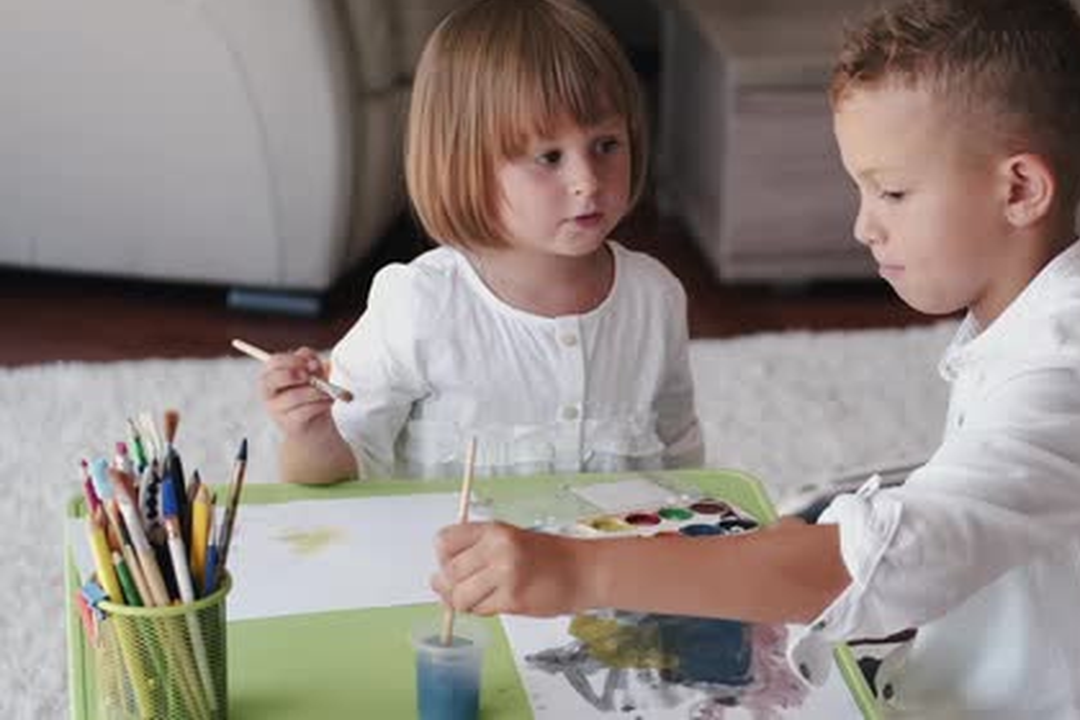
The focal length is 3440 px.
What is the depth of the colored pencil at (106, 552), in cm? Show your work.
Opposite edges: (91, 512), (115, 602)
Physical size across the line of sight ≈ 5.8 cm
Size in the image = sqrt((115 - 91)^2 + (602 - 512)^2) = 93 px
Distance = focal length * physical size / size in the image = 3440 * 5.8 / 93 = 214.5 cm
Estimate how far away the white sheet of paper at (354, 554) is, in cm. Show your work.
Opposite edges: (236, 538), (451, 521)
Physical size across the line of sight ≈ 15.1 cm
Size in the image = sqrt((451 - 236)^2 + (538 - 521)^2) = 216 px
Distance = focal length * physical size / size in the image = 3440 * 15.1 / 216 = 240.5 cm
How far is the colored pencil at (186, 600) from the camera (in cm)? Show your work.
Opposite edges: (165, 480), (210, 705)
Physical size across the line of sight ≈ 14.3 cm
Size in the image = sqrt((210 - 165)^2 + (705 - 480)^2) = 229 px
Distance = focal length * physical size / size in the image = 3440 * 14.3 / 229 = 214.8 cm
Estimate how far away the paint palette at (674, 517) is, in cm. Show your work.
Opposite edges: (576, 522), (759, 522)
Physical size across the line of sight ≈ 13.0 cm
Size in the image = 759 - 576 = 183 px
Distance = focal length * physical size / size in the image = 3440 * 13.0 / 183 = 244.4 cm
